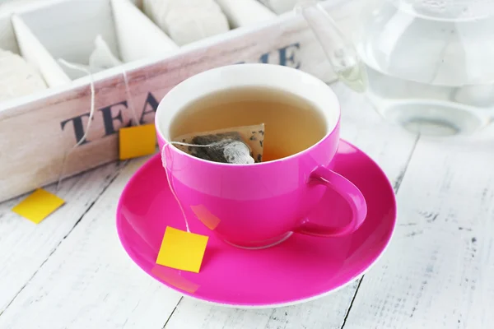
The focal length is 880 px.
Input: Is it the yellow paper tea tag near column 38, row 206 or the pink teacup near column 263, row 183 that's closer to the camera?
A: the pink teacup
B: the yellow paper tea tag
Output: A
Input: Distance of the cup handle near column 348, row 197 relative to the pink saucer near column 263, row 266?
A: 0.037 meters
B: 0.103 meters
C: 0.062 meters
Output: C
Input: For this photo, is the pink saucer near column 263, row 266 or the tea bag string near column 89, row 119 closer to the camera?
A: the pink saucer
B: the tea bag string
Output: A
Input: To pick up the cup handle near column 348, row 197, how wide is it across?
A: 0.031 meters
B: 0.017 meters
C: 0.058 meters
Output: A
